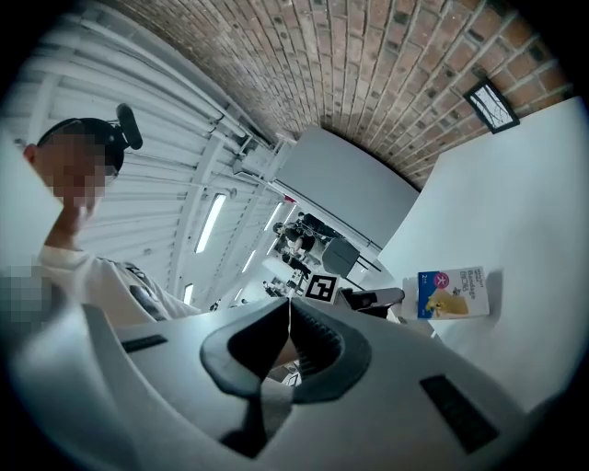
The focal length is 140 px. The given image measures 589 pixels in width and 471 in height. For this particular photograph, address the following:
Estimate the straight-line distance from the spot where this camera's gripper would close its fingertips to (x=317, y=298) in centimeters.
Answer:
15.6

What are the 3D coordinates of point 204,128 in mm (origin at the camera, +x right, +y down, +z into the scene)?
(-921, -1070, 1120)

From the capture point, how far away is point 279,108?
0.987 metres

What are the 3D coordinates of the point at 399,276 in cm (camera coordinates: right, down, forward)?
(35.7, 15.4, 38.7)

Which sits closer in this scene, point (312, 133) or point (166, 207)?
point (312, 133)

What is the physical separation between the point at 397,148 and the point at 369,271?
1754 mm

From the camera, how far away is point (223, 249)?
12.837 ft

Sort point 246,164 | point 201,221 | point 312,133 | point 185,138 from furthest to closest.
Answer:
1. point 201,221
2. point 246,164
3. point 185,138
4. point 312,133

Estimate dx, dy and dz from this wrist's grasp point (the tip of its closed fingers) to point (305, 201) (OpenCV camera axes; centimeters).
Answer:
(9.3, -25.5, 86.2)

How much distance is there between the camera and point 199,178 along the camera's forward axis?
1.739 m

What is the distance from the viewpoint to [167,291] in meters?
2.434

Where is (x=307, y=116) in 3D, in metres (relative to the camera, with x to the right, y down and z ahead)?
(0.118, -0.902, 0.918)

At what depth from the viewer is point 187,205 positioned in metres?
1.876

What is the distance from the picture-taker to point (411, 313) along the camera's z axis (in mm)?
195

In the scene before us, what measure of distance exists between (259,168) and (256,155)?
1.295 feet

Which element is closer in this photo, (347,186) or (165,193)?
(347,186)

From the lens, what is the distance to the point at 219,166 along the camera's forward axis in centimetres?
212.3

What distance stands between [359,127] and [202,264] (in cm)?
408.8

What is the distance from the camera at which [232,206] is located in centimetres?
320.6

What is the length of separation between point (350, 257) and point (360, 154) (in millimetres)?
1165

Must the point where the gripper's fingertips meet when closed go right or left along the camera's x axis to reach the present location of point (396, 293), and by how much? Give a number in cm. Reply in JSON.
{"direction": "right", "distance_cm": 20.2}

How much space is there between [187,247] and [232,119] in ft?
8.117

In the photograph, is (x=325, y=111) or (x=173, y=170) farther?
(x=173, y=170)

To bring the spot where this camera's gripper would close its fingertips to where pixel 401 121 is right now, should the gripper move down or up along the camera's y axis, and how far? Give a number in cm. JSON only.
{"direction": "up", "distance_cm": 56.6}

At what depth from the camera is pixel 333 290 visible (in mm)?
237

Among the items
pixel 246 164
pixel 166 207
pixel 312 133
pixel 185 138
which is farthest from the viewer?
pixel 246 164

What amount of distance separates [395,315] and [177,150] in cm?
230.1
